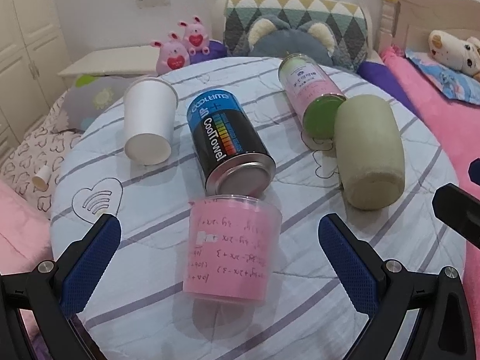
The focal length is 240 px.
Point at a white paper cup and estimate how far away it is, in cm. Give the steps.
Location: (150, 100)
Edges: (124, 121), (174, 121)
Apparent size = 174 - 124 = 50 px
Physical size ~ 5.6 cm
Depth = focal length * physical size / apparent size = 240 * 5.6 / 50 = 26.9 cm
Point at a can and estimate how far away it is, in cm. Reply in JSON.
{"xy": [237, 163], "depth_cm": 18.8}
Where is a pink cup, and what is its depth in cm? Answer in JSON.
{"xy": [233, 231], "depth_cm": 13.9}
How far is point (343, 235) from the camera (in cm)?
8.5
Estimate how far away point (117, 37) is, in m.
1.45
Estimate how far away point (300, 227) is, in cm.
19.4
